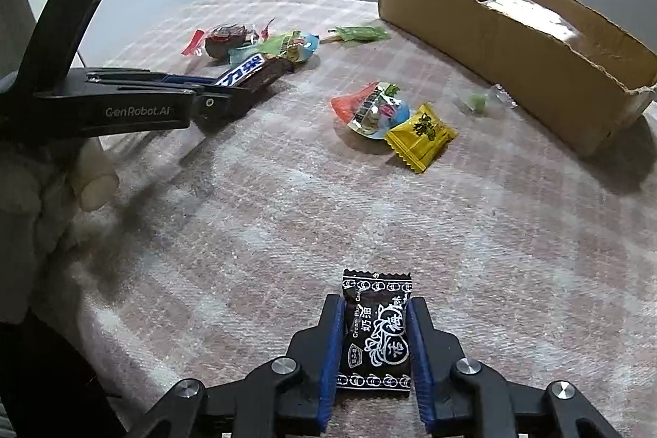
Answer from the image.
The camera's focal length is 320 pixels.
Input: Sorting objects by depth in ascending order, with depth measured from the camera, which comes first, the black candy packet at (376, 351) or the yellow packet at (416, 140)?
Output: the black candy packet
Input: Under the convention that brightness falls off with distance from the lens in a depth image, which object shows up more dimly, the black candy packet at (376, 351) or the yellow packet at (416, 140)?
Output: the yellow packet
